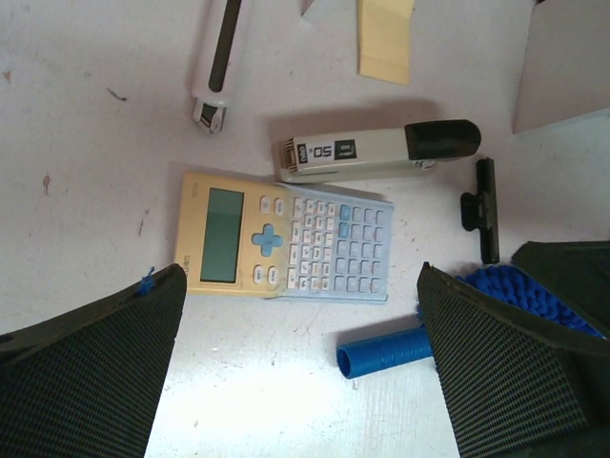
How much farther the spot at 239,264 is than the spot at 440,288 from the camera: 0.121 meters.
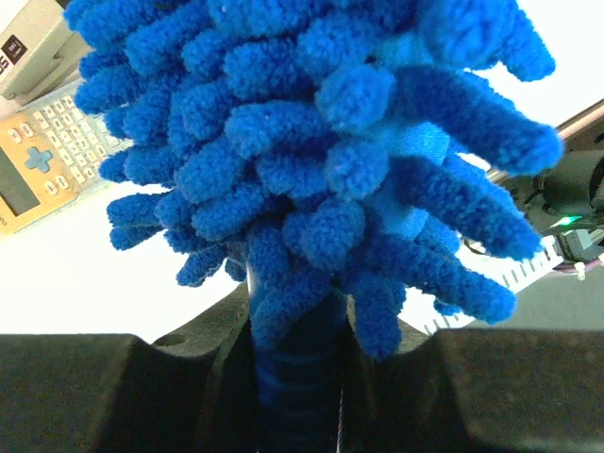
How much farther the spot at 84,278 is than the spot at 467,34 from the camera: 0.280 meters.
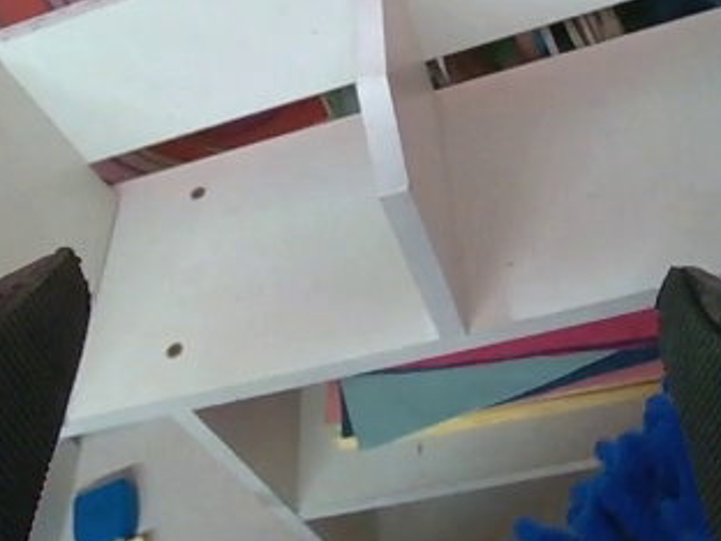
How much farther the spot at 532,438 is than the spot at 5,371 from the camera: 0.350 meters.
